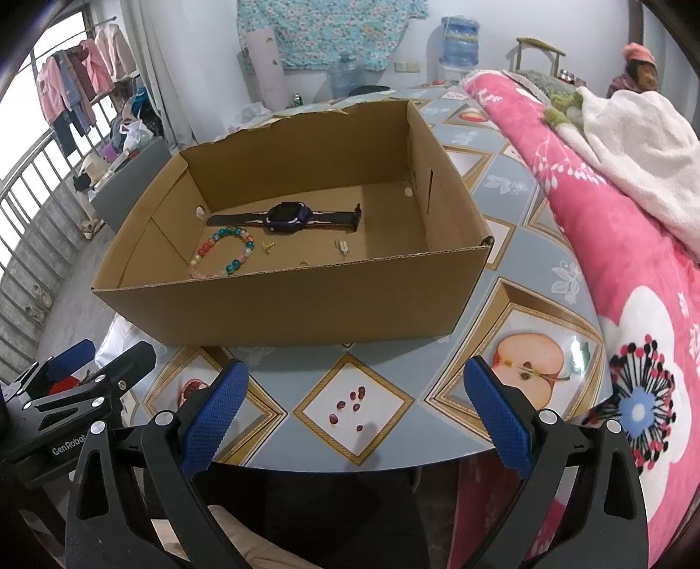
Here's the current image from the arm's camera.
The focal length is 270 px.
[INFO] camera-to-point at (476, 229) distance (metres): 0.13
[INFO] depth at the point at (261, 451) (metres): 0.17
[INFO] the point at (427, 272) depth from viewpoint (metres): 0.13
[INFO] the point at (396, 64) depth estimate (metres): 1.41
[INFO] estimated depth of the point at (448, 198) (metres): 0.16
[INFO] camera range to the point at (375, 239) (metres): 0.27
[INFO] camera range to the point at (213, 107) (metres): 1.24
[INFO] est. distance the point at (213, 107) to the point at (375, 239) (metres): 1.74
